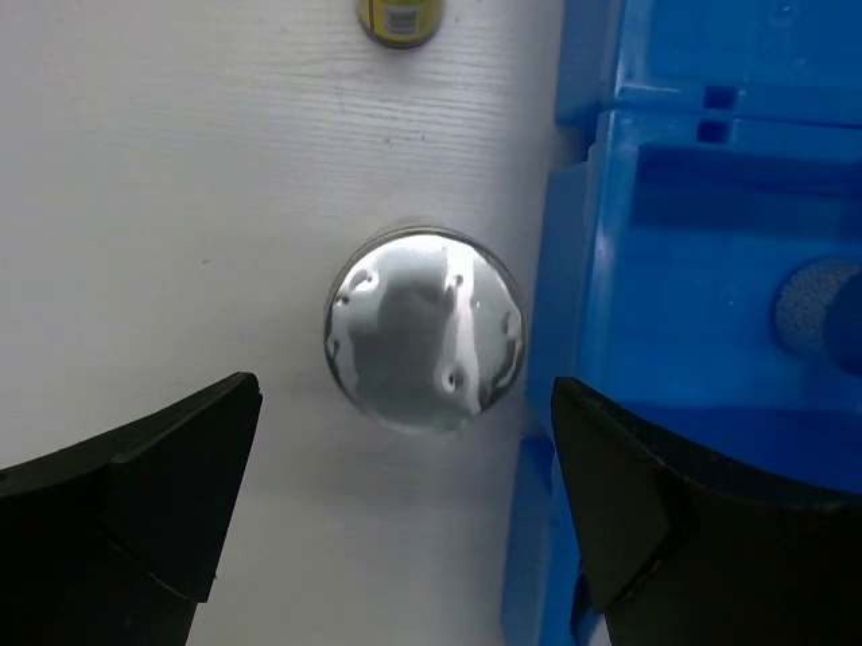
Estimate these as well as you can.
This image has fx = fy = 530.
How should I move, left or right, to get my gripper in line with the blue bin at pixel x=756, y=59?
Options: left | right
right
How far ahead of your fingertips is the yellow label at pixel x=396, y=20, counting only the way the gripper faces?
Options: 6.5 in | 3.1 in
6.5 in
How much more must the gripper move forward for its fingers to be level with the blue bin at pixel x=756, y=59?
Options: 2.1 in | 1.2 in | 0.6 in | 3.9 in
3.9 in
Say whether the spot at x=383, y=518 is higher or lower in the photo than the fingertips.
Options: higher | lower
lower
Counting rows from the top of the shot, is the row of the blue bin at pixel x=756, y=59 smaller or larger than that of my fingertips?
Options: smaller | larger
smaller
